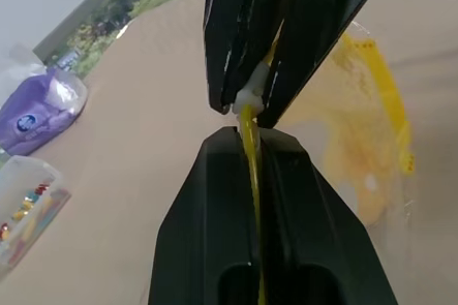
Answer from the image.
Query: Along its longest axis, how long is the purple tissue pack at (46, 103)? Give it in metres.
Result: 0.137 m.
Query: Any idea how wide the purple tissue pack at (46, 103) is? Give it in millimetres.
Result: 79 mm.
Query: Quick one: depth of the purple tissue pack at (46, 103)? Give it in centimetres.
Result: 55.1 cm.
